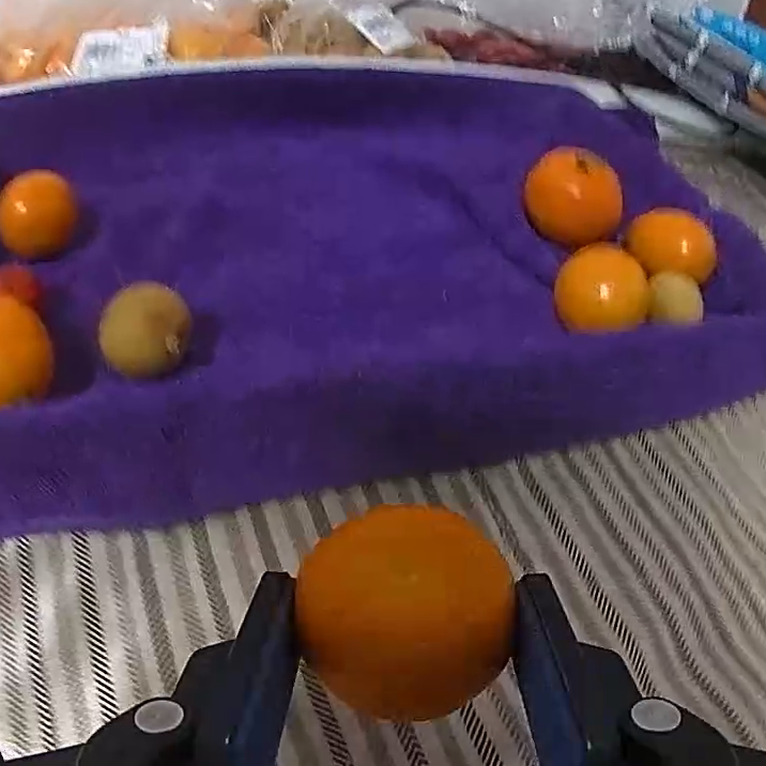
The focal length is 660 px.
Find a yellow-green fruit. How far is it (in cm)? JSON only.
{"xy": [144, 325], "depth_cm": 17.0}
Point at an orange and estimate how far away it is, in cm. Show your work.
Position in the image: (406, 600)
Endpoints: (295, 614), (514, 614)
Size in pixels = 514 - 295 = 219 px
Actual size ≈ 3.7 cm
Distance = focal length * actual size / size in pixels = 660 * 3.7 / 219 = 11.2 cm
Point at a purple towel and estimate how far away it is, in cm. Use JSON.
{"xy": [358, 262], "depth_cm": 23.7}
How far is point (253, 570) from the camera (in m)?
0.157
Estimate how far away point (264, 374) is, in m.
0.148
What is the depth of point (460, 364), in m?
0.163
